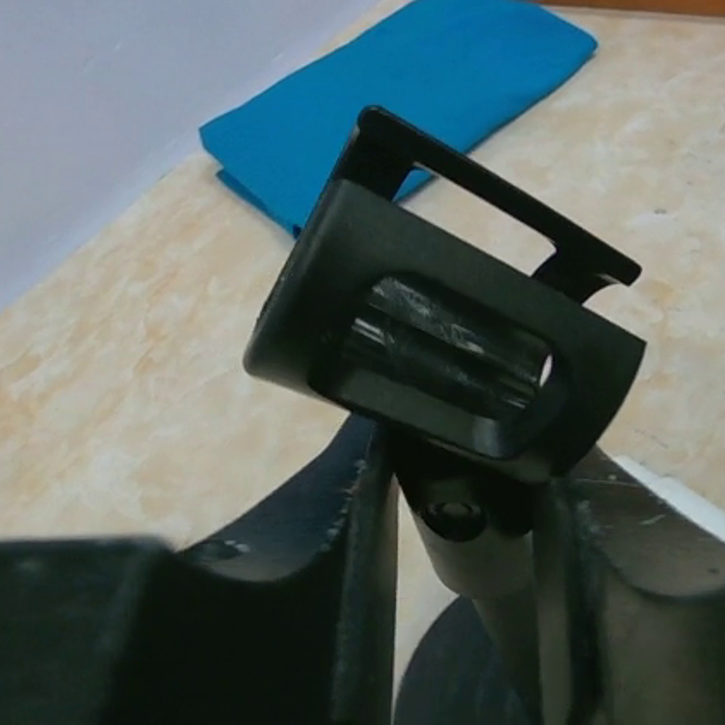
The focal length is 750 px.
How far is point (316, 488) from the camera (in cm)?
9.6
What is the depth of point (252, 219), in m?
0.514
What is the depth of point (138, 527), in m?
0.358
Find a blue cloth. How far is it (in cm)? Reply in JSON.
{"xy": [470, 54], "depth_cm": 53.0}
